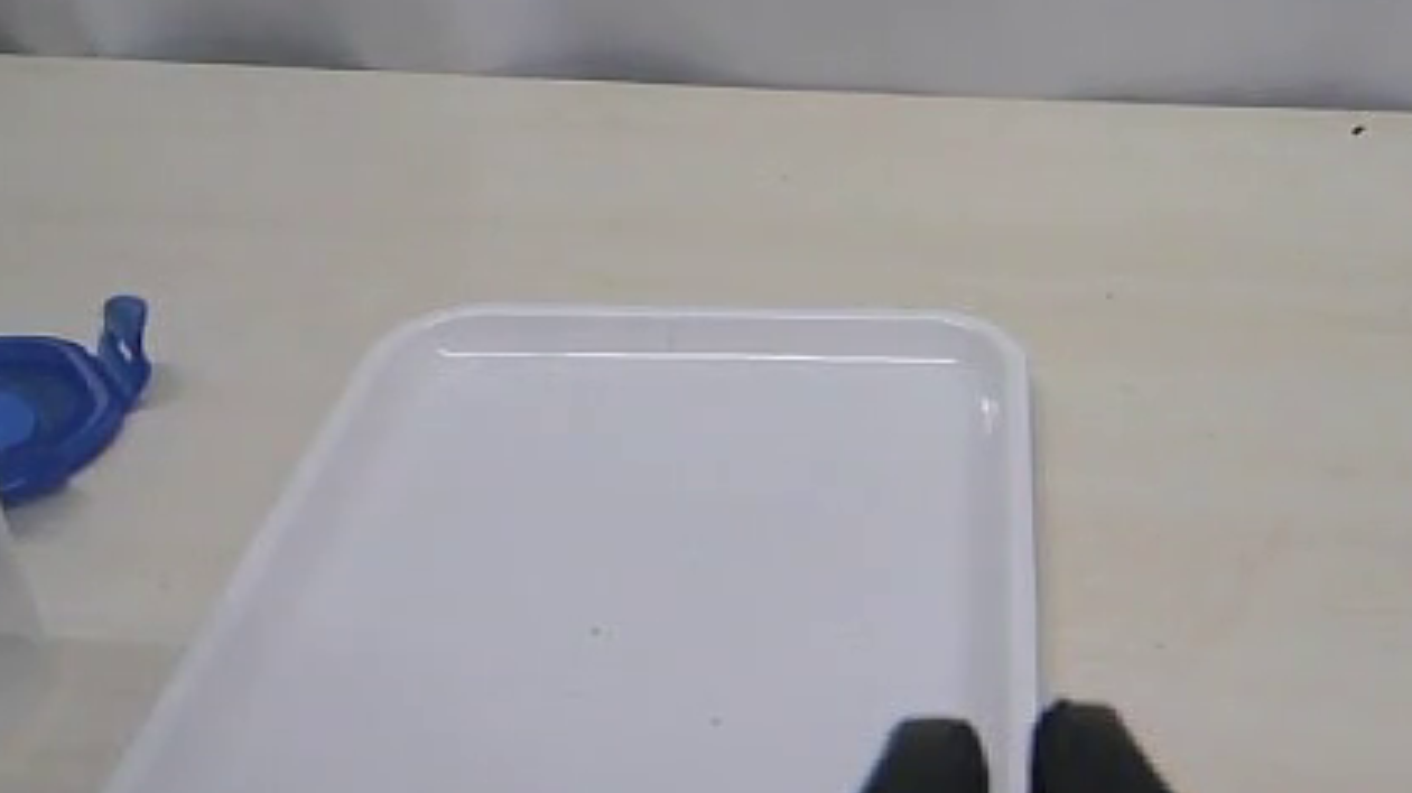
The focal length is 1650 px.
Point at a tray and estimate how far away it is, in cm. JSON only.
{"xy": [576, 633], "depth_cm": 42.0}
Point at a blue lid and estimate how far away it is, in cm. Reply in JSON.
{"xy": [45, 398], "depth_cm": 50.2}
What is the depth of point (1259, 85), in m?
0.697
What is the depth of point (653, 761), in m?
0.382
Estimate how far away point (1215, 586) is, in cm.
43.6
